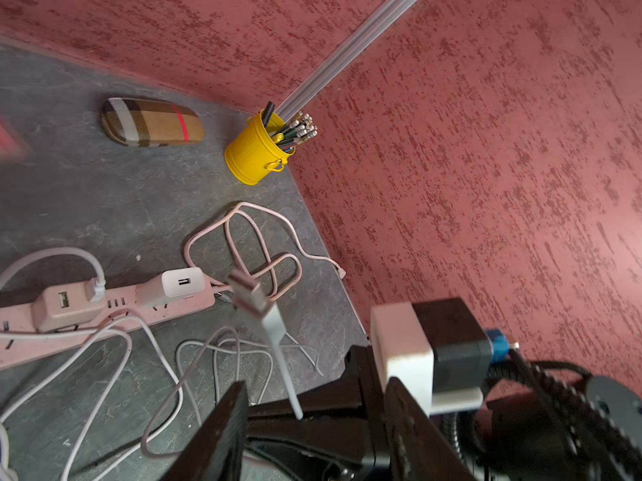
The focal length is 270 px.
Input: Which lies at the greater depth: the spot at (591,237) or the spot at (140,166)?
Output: spot at (591,237)
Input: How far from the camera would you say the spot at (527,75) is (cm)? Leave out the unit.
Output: 54.8
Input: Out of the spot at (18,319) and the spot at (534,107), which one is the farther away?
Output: spot at (534,107)
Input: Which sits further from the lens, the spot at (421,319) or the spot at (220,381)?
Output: spot at (220,381)
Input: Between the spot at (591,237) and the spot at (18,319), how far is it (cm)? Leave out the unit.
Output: 86.0
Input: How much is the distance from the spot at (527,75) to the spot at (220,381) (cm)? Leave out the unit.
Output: 76.0
